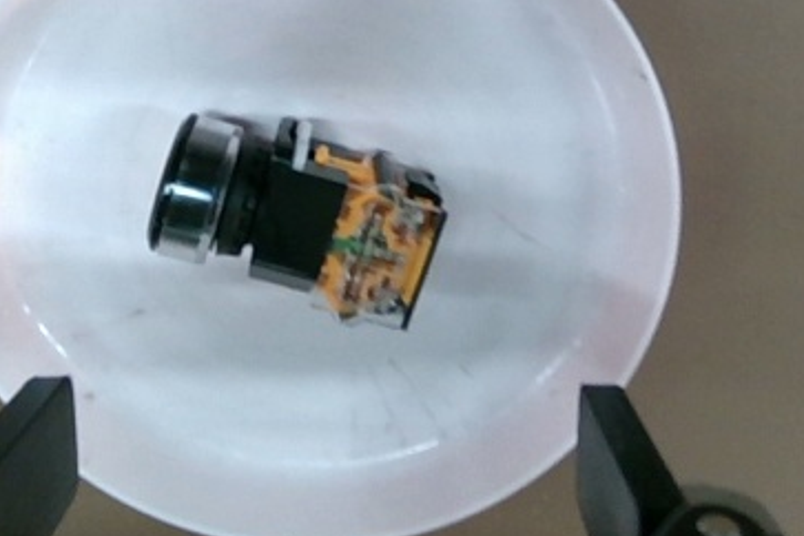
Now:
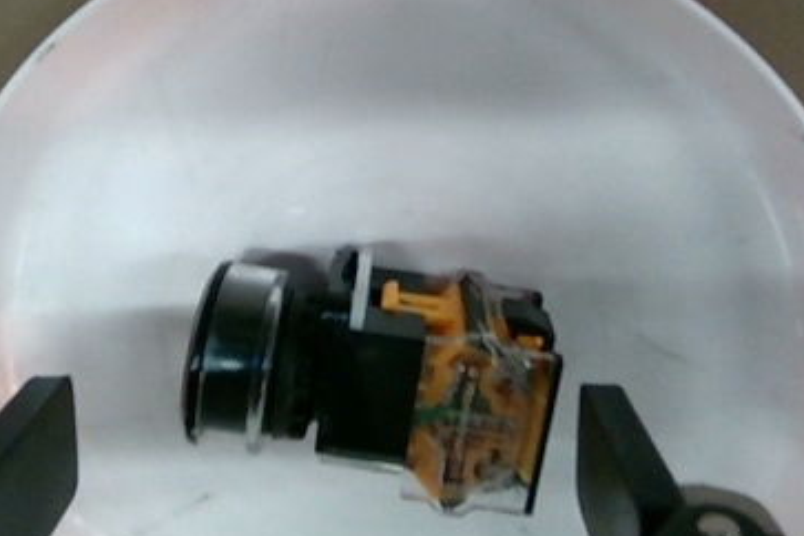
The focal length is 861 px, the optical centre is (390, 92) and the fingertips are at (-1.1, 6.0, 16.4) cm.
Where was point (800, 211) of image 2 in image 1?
[632, 135]
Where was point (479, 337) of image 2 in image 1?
[388, 188]
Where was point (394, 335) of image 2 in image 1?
[325, 179]
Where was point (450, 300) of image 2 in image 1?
[366, 166]
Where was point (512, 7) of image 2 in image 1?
out of view
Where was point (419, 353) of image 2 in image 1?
[341, 195]
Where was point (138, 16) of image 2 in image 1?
out of view
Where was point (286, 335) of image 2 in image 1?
[239, 174]
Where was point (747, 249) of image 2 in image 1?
[592, 160]
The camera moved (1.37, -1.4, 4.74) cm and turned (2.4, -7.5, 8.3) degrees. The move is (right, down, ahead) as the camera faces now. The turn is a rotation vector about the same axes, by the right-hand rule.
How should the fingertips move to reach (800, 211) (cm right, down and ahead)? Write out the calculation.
Same point in image 1: (632, 135)
Lens distortion: small
Corrected for the turn = (632, 135) rotated by (-2.4, 7.5, -8.3) degrees = (766, 128)
Shift in y = 128 − 211 = -83 px
Pixels from centre = 128 − 92 = 36 px
Depth = (focal length × move down − pixels from centre × move ahead) ÷ shift = (861 × (-1.4) − 36 × 4.74) ÷ (-83) = (-1205.4 − 170.64) ÷ (-83) = -1376.04 ÷ (-83) = 16.6 cm
Right of the camera = (x − centre x) × depth ÷ focal length = (800 − 390) × 16.6 ÷ 861 = 7.9 cm
Down from the camera = (y − centre y) × depth ÷ focal length = (211 − 92) × 16.6 ÷ 861 = 2.3 cm
From the fingertips = (right, down, depth) − fingertips = (7.9, 2.3, 16.6) − (-1.1, 6.0, 16.4) = (9.0, -3.7, 0.2) cm
Would the fingertips close on that exact spot? no
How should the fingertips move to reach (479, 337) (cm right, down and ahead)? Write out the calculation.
Same point in image 1: (388, 188)
Lens distortion: small
Corrected for the turn = (388, 188) rotated by (-2.4, 7.5, -8.3) degrees = (518, 217)
Shift in y = 217 − 337 = -120 px
Pixels from centre = 217 − 92 = 125 px
Depth = (focal length × move down − pixels from centre × move ahead) ÷ shift = (861 × (-1.4) − 125 × 4.74) ÷ (-120) = (-1205.4 − 592.5) ÷ (-120) = -1797.9 ÷ (-120) = 15.0 cm
Right of the camera = (x − centre x) × depth ÷ focal length = (479 − 390) × 15.0 ÷ 861 = 1.6 cm
Down from the camera = (y − centre y) × depth ÷ focal length = (337 − 92) × 15.0 ÷ 861 = 4.3 cm
From the fingertips = (right, down, depth) − fingertips = (1.6, 4.3, 15.0) − (-1.1, 6.0, 16.4) = (2.7, -1.7, -1.4) cm
Would the fingertips close on that exact spot? maybe
